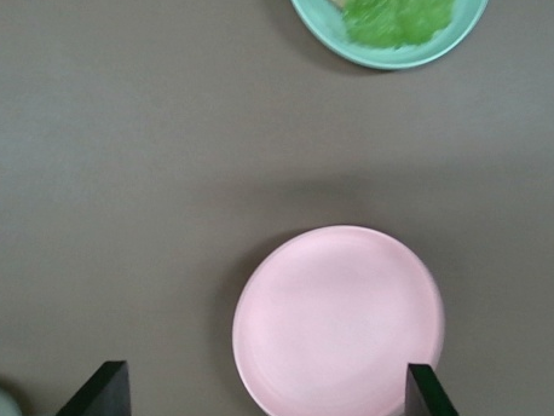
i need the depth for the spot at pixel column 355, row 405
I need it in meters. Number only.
0.458
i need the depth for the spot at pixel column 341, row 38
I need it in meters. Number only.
0.420
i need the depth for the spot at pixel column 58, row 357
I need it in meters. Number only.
0.421
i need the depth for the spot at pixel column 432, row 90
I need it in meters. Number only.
0.451
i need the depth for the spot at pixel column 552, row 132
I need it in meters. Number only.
0.476
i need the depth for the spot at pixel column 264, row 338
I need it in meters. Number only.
0.444
